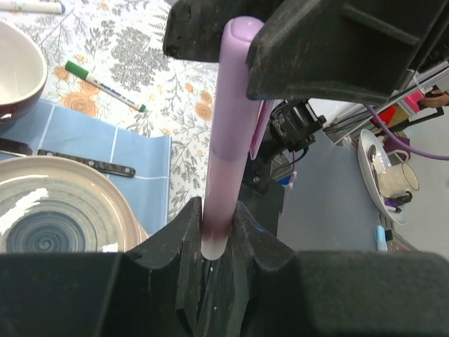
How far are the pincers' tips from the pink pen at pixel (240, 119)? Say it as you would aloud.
Eight centimetres
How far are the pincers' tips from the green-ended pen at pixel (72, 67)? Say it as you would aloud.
Thirty-five centimetres
